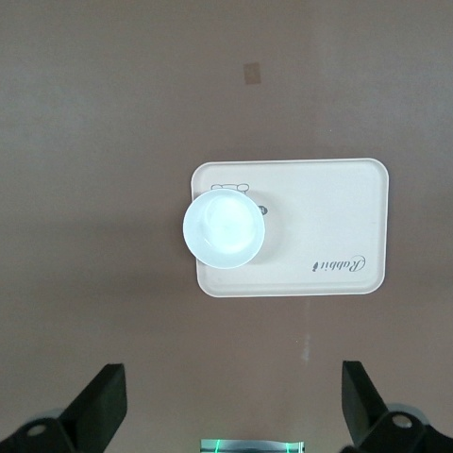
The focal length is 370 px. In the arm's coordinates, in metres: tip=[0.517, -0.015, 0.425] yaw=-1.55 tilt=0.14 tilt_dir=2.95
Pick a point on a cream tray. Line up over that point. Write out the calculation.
Cream tray: at (331, 209)
Spot straight below the gripper: (258, 216)
Offset right in the picture ≈ 0.114 m
Offset up in the picture ≈ 0.000 m
Picture right, in the arm's axes = (cos(yaw), sin(yaw)) = (cos(-1.55), sin(-1.55)) = (0.021, -1.000)
Picture up, in the arm's axes = (-sin(yaw), cos(yaw)) = (1.000, 0.021)
Move = offset right · picture right + offset up · picture up = 0.114 · (0.021, -1.000) + 0.000 · (1.000, 0.021) = (0.002, -0.114) m
Goal = tip + move = (0.517, -0.015) + (0.002, -0.114) = (0.519, -0.129) m
Length of the move = √(0.002² + (-0.114)²) = 0.114 m
Already lined up (within 0.02 m)? 0.114 ≥ 0.02, so no
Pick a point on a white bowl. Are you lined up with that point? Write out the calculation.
White bowl: at (225, 229)
Spot straight below the gripper: (258, 216)
Offset right in the picture ≈ -0.055 m
Offset up in the picture ≈ -0.027 m
Picture right, in the arm's axes = (cos(yaw), sin(yaw)) = (cos(-1.55), sin(-1.55)) = (0.021, -1.000)
Picture up, in the arm's axes = (-sin(yaw), cos(yaw)) = (1.000, 0.021)
Move = offset right · picture right + offset up · picture up = -0.055 · (0.021, -1.000) + (-0.027) · (1.000, 0.021) = (-0.028, 0.054) m
Goal = tip + move = (0.517, -0.015) + (-0.028, 0.054) = (0.489, 0.039) m
Length of the move = √((-0.028)² + 0.054²) = 0.061 m
Lined up (within 0.02 m)? 0.061 ≥ 0.02, so no
